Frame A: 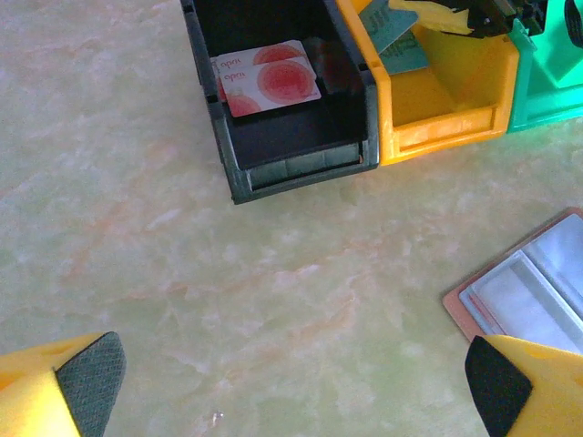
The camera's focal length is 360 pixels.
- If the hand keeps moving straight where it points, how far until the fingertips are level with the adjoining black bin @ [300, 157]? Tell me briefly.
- Still 0.188m.
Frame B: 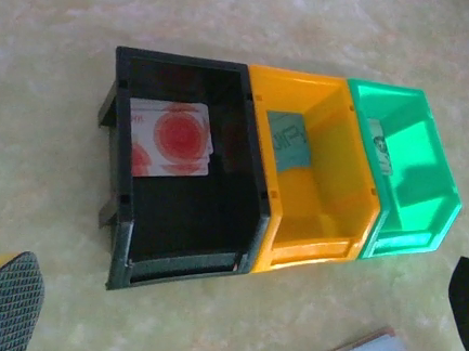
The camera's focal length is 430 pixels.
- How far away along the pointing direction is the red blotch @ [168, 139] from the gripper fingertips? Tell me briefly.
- Around 0.269m forward.
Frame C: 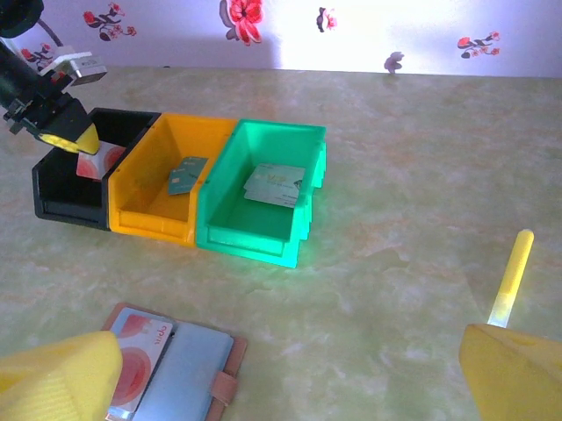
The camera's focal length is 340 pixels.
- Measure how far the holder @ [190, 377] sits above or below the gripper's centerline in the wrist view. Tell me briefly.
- Should be 0.203m down.
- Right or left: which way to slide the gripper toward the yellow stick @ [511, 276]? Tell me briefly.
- Hmm, right.
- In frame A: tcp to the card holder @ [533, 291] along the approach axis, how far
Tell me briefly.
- 0.146m forward.
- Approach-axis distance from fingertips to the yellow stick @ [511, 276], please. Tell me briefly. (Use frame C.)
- About 0.227m.
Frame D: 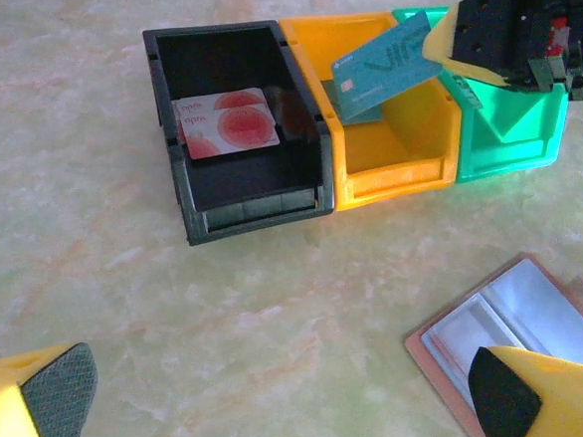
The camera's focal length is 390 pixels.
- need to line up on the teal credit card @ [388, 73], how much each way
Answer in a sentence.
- Move 0.081m right and 0.023m up to align with the teal credit card @ [388, 73].
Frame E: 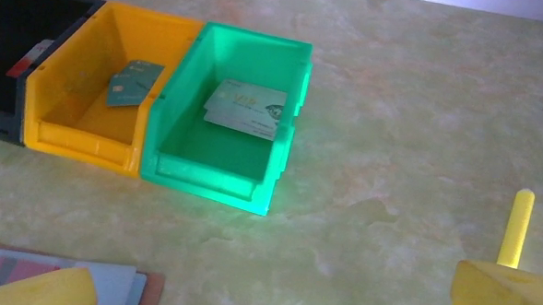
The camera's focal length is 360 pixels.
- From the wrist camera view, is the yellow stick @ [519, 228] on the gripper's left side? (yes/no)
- No.
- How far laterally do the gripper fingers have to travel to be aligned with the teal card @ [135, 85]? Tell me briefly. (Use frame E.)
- 0.156m left, approximately.
